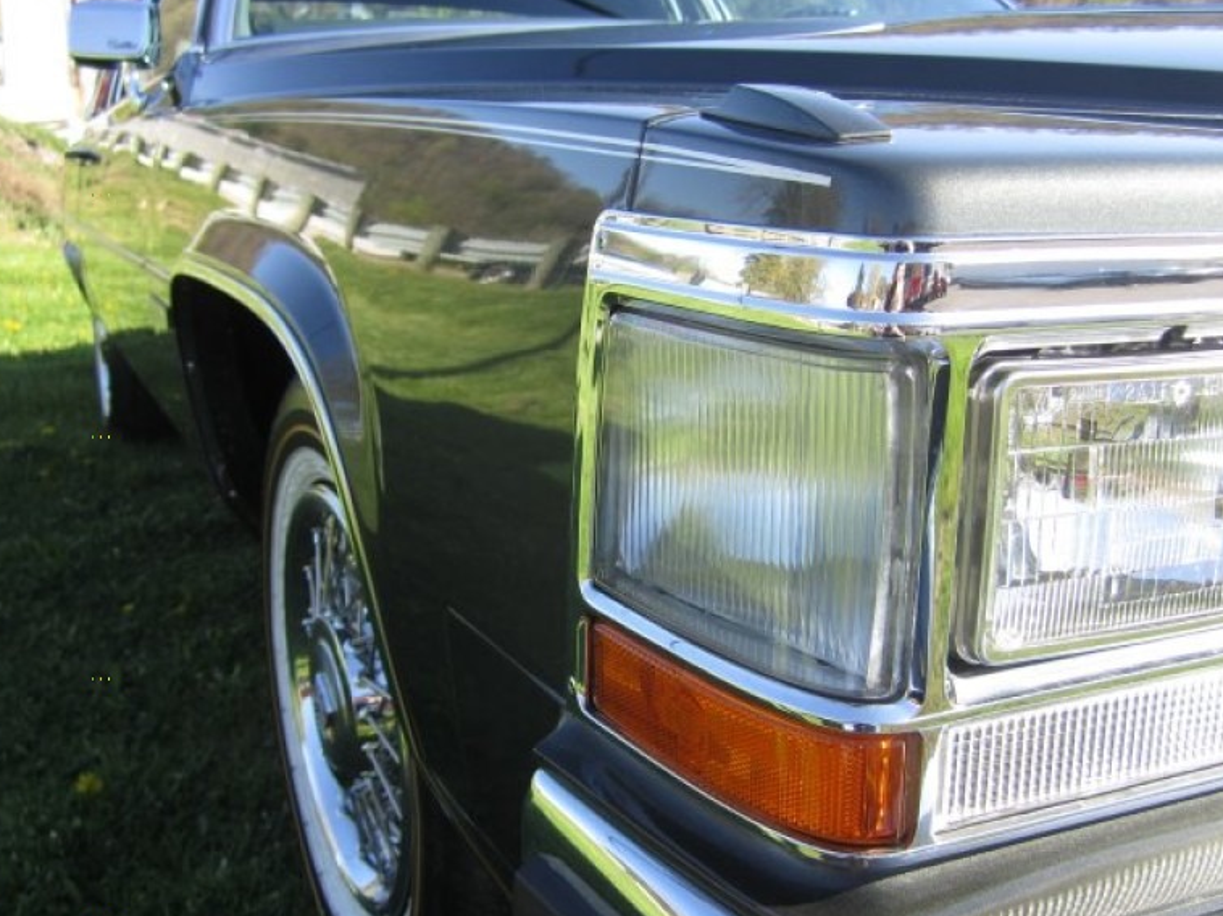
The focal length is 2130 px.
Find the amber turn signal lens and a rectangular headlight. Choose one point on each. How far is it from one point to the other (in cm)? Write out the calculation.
Amber turn signal lens: at (754, 749), depth ≈ 113.8 cm
Rectangular headlight: at (762, 497), depth ≈ 113.4 cm
Gap across the image ≈ 13.4 cm
Depth gap = 113.8 − 113.4 = 0.4 cm
Distance = √(gap across the image² + depth gap²) = √(13.4² + 0.4²) = 13.4 cm
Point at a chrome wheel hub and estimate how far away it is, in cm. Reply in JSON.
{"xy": [339, 715], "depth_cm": 185.1}
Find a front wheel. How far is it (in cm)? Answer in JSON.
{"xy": [373, 786], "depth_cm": 178.8}
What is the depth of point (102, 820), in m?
2.078
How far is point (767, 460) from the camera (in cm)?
112.8
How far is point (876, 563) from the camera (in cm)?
109.2
